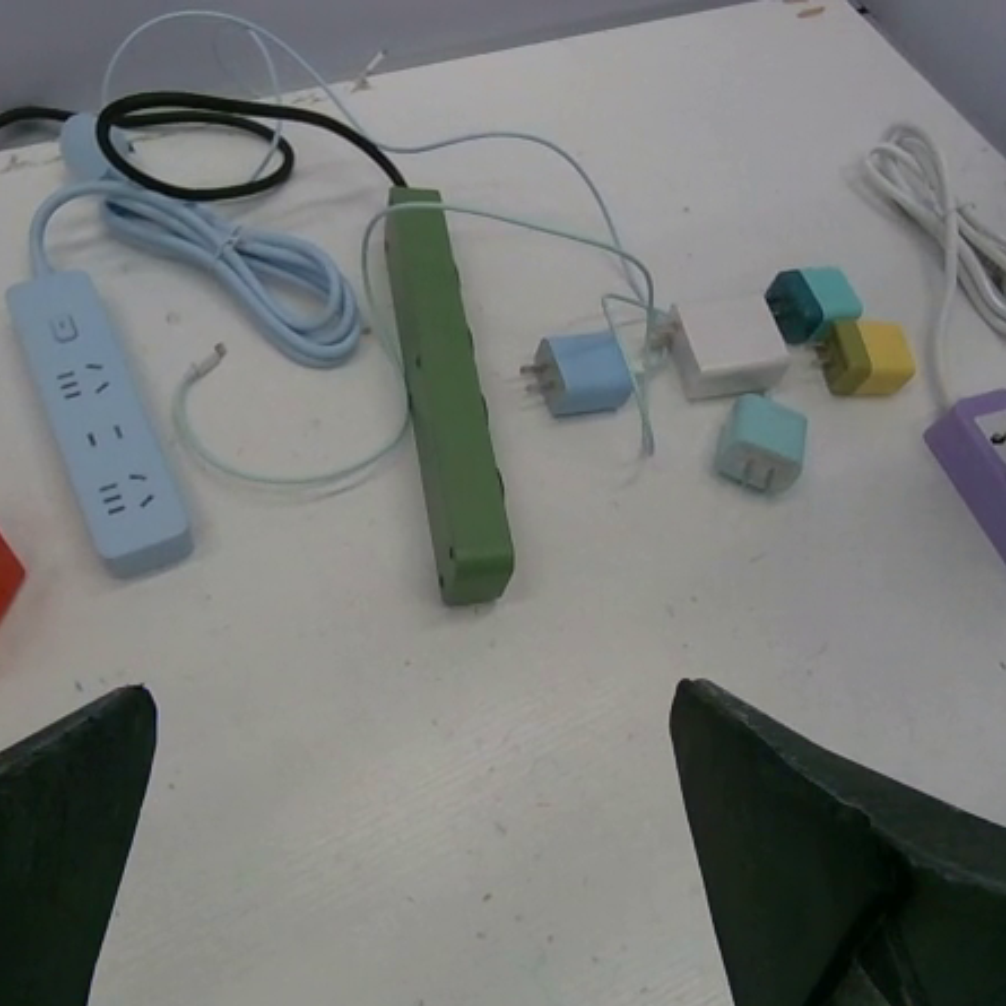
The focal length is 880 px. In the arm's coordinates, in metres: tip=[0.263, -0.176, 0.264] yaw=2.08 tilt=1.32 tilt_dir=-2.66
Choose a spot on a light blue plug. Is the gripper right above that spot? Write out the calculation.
Light blue plug: pixel (762, 435)
Where the gripper would land: (369, 881)
Error right in the picture ≈ 0.200 m
Error up in the picture ≈ 0.226 m
Picture right, in the arm's axes = (cos(yaw), sin(yaw)) = (cos(2.08), sin(2.08)) = (-0.487, 0.873)
Picture up, in the arm's axes = (-sin(yaw), cos(yaw)) = (-0.873, -0.487)
Move = error right · picture right + error up · picture up = 0.200 · (-0.487, 0.873) + 0.226 · (-0.873, -0.487) = (-0.295, 0.065) m
Target = tip + move = (0.263, -0.176) + (-0.295, 0.065) = (-0.032, -0.111) m
Distance to move = √((-0.295)² + 0.065²) = 0.302 m
Lined up (within 0.02 m)? 0.302 ≥ 0.02, so no
